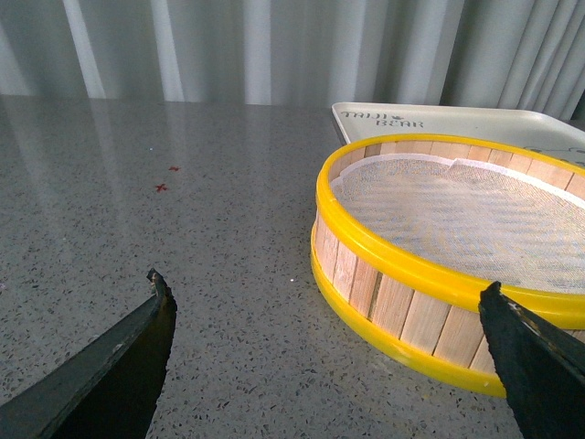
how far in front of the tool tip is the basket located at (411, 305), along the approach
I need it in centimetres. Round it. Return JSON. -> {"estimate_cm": 6}
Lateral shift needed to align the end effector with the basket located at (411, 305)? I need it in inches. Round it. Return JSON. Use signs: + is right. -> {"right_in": 2}
